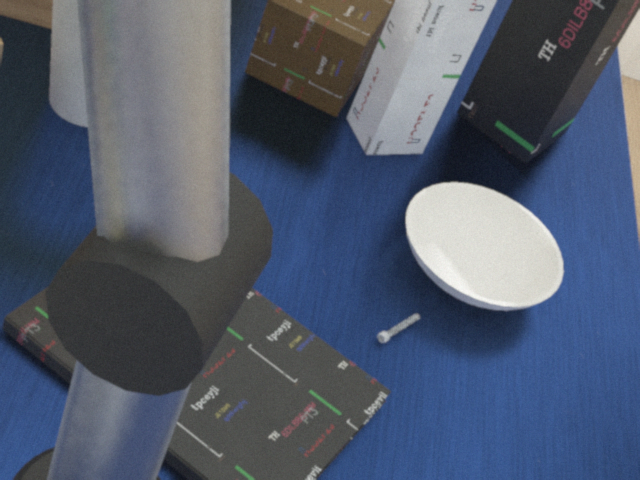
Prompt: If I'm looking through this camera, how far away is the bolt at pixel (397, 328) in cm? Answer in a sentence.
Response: It's about 66.2 cm away.

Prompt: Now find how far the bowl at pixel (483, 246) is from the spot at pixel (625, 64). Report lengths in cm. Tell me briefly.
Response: Straight line: 198.7 cm.

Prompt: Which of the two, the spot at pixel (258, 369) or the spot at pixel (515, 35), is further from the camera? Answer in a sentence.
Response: My answer is the spot at pixel (515, 35).

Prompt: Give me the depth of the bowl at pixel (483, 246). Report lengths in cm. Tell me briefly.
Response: Roughly 73.9 cm.

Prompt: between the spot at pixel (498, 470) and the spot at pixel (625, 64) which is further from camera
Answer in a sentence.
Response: The spot at pixel (625, 64) is further.

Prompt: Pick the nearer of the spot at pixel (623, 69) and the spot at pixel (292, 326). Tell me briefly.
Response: Should be the spot at pixel (292, 326).

